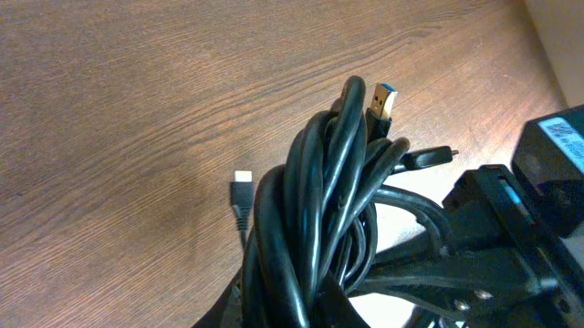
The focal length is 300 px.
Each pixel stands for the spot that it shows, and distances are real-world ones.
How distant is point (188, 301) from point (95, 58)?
22.8 cm

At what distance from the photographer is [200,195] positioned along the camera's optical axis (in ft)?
0.920

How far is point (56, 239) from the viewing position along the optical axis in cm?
22.5

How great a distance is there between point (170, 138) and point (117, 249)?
0.343 ft

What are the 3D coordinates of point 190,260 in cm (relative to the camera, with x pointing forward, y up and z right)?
(26.8, -8.7, -9.3)

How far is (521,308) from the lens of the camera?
0.160 metres

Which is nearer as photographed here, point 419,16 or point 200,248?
point 200,248

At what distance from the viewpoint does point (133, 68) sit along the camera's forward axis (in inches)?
10.58

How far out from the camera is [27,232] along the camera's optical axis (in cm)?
21.7

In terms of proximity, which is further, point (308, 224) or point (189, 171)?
point (189, 171)

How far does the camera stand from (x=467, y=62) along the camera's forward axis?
53.7cm

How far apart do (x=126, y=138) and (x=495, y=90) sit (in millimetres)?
635

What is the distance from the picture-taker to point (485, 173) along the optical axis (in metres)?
0.179

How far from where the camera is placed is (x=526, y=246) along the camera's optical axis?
0.145 m

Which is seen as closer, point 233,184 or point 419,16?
point 233,184

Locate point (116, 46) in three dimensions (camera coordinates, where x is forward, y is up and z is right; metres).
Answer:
(0.265, 0.106, -0.159)

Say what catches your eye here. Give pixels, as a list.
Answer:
- blue-tongued silvery USB plug [383,98]

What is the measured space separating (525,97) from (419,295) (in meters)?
0.654
